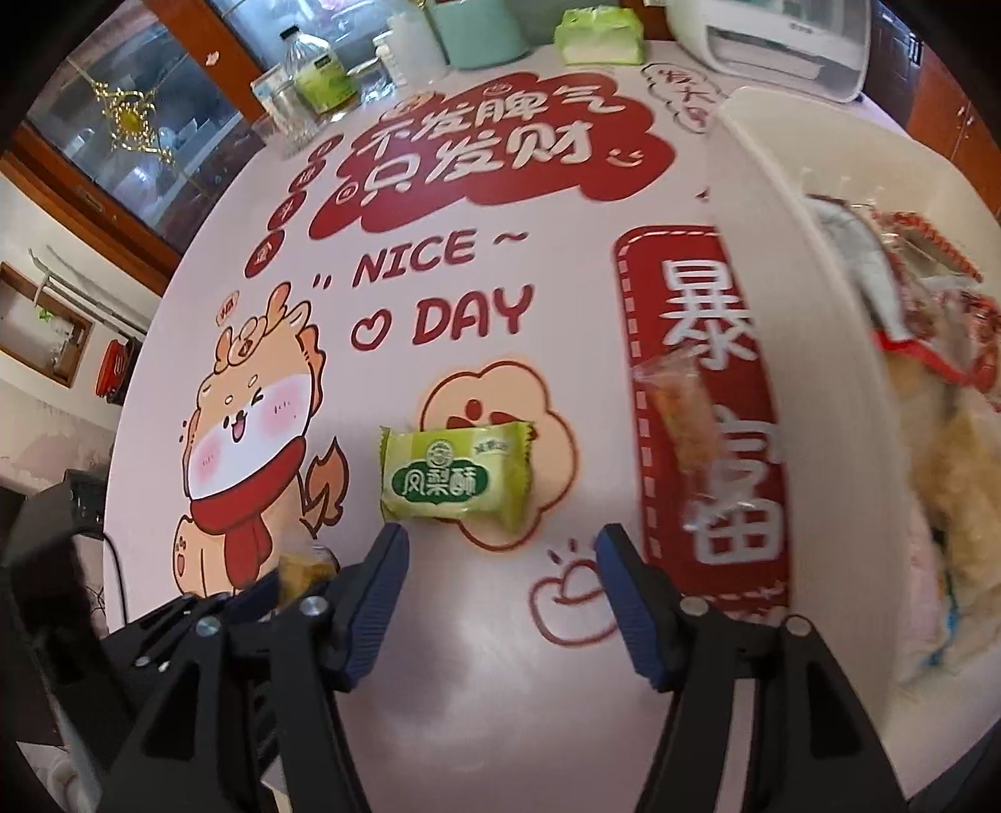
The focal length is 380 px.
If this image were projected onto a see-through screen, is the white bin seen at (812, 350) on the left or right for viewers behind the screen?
left
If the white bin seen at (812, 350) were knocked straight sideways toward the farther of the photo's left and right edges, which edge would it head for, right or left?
left
